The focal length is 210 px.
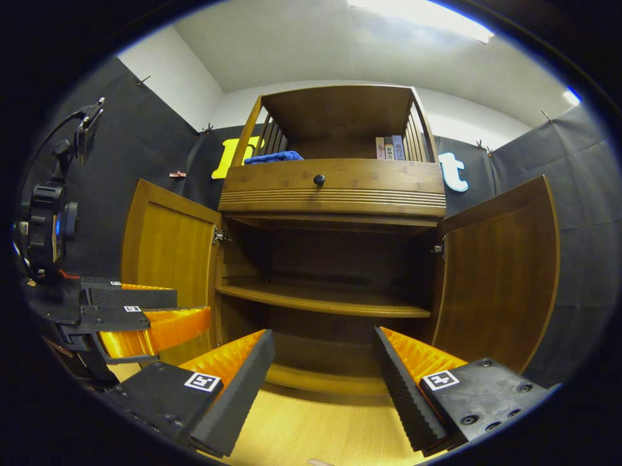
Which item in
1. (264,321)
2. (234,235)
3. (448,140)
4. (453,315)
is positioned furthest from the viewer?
(448,140)

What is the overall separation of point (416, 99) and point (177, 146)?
1263 millimetres

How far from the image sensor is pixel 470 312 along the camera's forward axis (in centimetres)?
23.5

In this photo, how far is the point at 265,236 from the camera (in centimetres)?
78.2

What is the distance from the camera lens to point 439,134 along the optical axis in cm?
104.0

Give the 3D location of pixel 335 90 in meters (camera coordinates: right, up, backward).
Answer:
(0.081, 0.602, -0.599)

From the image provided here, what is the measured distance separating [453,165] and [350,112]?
0.687 m

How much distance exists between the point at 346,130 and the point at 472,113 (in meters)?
1.397

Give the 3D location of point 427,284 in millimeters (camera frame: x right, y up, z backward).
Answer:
(279, -139, -427)

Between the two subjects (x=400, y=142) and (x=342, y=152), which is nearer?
(x=400, y=142)

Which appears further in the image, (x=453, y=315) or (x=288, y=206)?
(x=288, y=206)

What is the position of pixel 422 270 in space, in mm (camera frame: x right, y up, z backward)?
(295, -111, -485)

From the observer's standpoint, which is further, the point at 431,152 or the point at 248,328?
the point at 248,328

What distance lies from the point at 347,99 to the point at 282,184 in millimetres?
514

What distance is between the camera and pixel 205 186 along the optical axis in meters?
1.063

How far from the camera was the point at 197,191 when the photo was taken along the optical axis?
1.060 metres

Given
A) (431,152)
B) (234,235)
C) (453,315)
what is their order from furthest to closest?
1. (234,235)
2. (431,152)
3. (453,315)

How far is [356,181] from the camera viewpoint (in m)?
0.446

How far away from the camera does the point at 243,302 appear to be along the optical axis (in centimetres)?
61.4

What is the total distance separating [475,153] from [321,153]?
100.6 centimetres

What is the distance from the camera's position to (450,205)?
0.894 meters

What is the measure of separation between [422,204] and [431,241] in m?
0.112

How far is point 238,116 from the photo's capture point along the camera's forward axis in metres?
1.428
